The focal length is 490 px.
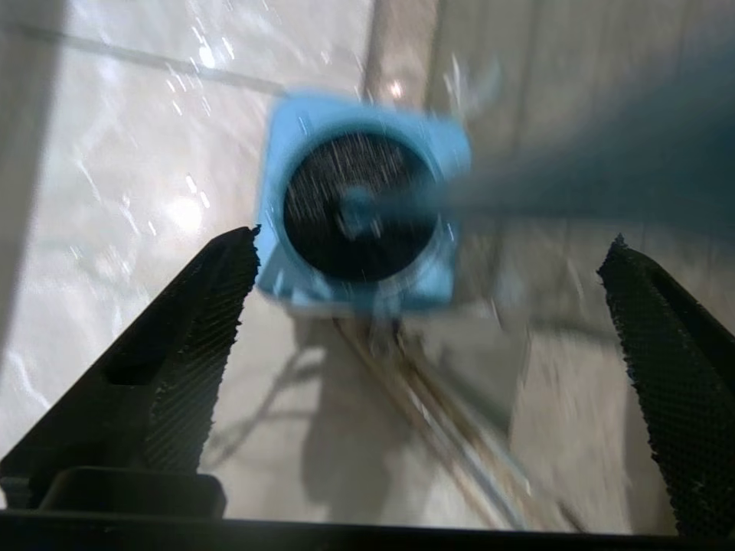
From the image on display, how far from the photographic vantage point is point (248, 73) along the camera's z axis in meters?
0.377

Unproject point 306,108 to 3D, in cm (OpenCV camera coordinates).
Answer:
(-2.7, -7.6, 22.5)

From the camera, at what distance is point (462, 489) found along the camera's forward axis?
1.566ft

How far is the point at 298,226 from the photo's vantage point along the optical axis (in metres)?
0.230

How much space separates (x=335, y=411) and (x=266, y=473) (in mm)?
80

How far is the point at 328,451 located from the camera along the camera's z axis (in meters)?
0.446

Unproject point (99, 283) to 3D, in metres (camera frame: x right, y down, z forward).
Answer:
(-0.200, 0.006, 0.375)

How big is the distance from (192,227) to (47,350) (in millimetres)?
140

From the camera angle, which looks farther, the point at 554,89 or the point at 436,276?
the point at 554,89

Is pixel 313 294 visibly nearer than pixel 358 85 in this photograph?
Yes

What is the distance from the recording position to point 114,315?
14.93 inches

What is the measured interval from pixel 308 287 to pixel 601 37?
35.1 cm

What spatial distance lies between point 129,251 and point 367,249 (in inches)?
8.96

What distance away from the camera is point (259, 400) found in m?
0.426

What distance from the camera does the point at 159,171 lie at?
37.4 cm

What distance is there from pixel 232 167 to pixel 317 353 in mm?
170

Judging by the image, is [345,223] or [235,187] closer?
[345,223]

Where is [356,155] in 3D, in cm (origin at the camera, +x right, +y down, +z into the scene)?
(-0.5, -5.6, 23.3)

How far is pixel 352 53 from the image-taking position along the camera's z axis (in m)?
0.390

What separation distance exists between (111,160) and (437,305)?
0.271 m

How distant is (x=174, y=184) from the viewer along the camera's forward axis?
37.7 centimetres
